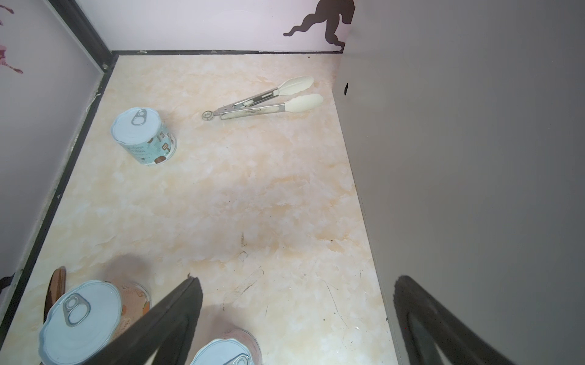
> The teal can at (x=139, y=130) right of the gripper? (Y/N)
N.
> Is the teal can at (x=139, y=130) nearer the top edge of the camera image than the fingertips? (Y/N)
Y.
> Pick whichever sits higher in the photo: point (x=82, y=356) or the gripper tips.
The gripper tips.
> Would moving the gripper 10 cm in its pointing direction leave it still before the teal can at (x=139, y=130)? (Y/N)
Y.
